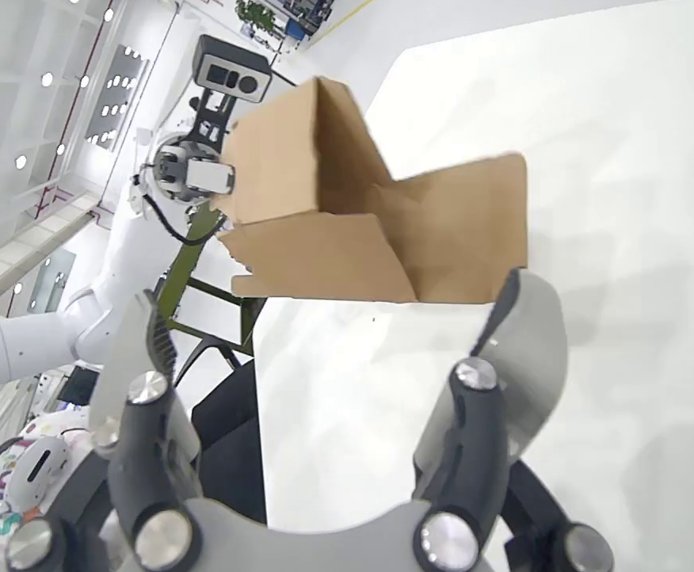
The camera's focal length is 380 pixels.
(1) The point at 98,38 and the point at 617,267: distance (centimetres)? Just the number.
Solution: 652.8
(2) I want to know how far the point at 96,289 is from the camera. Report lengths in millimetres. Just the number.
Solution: 529
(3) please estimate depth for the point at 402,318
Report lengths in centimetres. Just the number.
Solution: 36.5
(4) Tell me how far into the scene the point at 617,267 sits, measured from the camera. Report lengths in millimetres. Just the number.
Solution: 206
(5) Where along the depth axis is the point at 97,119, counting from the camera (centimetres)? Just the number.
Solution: 500.1
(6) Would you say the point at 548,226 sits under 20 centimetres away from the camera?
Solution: No.
